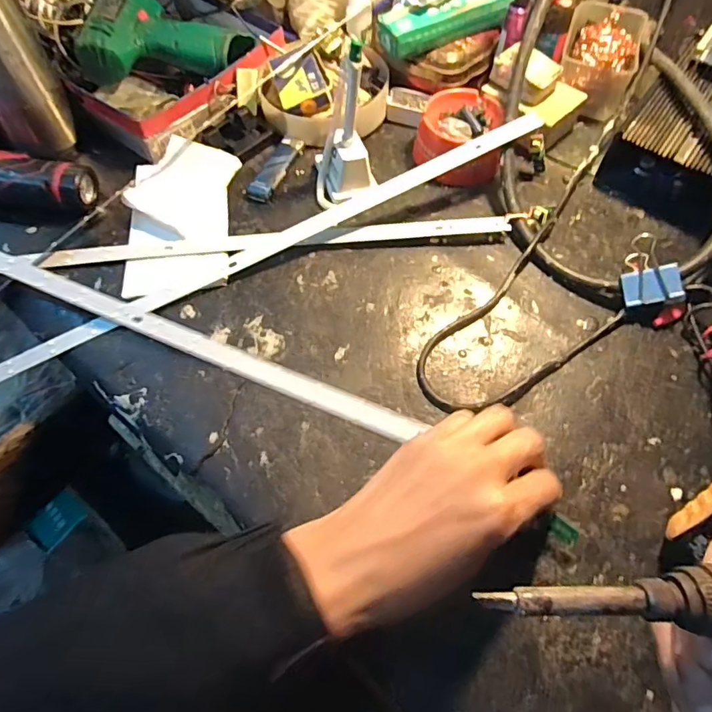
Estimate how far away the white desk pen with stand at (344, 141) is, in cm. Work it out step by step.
Opposite edges: (351, 39), (351, 198)
Actual size ≈ 13.3 cm
Size in the image = 198 - 39 = 159 px
Focal length ≈ 510 px
Distance = focal length × actual size / size in the image = 510 × 13.3 / 159 = 42.7 cm
